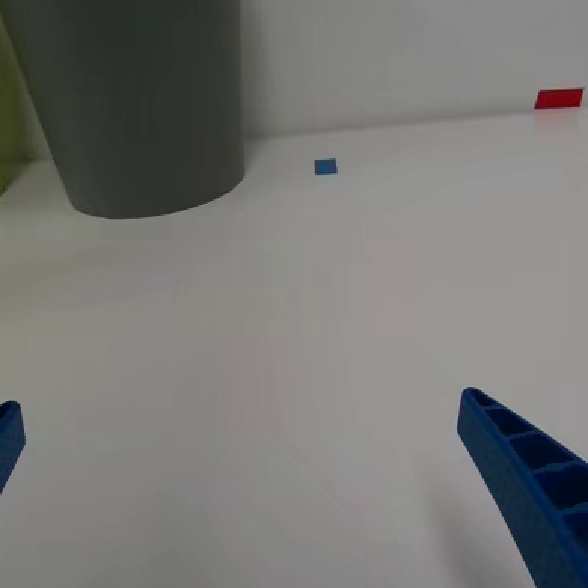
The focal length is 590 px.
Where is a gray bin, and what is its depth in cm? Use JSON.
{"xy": [124, 23], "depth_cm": 38.9}
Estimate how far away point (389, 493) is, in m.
0.212
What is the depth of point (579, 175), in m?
0.439
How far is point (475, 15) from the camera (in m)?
0.554
